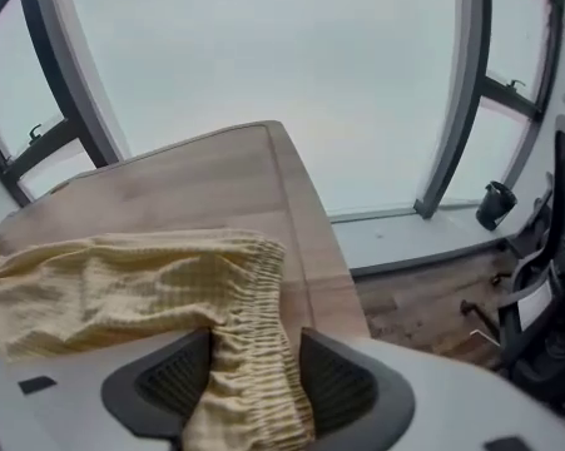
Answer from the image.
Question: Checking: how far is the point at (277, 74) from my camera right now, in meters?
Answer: around 0.584 m

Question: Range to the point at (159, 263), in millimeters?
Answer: around 131 mm

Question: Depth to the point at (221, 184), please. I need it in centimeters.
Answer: around 22.9 cm

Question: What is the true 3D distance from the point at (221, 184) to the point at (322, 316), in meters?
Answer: around 0.190 m

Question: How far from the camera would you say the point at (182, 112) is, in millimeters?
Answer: around 616 mm

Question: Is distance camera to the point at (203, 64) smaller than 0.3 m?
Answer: no

